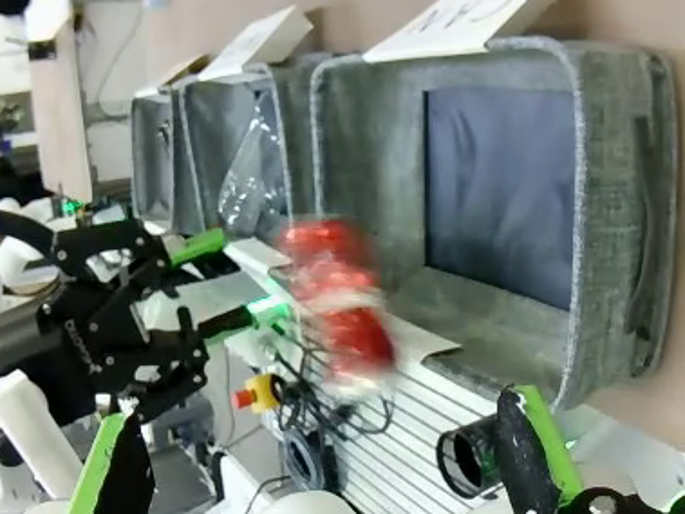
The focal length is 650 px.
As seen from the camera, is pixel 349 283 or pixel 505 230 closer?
pixel 349 283

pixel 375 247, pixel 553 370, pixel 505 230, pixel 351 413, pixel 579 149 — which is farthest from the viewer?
pixel 351 413

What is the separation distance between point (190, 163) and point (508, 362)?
588 mm

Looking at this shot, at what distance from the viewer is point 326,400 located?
116.2 centimetres

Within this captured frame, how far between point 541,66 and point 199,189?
1.799ft

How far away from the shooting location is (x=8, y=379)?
30.4 cm

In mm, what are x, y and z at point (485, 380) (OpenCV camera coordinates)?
(98, 84, 440)

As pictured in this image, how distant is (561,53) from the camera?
32.3 centimetres

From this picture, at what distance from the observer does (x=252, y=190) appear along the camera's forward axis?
2.933ft

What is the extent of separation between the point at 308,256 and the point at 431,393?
505mm

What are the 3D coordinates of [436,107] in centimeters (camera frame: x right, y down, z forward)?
(8.3, -13.0, 56.3)

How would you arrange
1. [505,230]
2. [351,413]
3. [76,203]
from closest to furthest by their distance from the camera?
[505,230], [351,413], [76,203]

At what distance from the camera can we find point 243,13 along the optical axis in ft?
2.826

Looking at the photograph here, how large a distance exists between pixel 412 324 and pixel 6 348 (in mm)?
321

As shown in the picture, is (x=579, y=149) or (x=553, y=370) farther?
(x=553, y=370)

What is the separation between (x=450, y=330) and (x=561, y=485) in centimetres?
43.2

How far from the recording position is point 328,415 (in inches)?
45.88

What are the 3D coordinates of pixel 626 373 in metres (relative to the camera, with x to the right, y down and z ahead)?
(0.185, 0.075, 0.398)

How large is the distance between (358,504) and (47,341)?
0.908 meters

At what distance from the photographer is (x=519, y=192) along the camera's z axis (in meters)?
0.504

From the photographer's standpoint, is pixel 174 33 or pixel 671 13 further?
pixel 174 33

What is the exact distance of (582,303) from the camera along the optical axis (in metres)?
0.350

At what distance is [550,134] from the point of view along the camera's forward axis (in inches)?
18.28
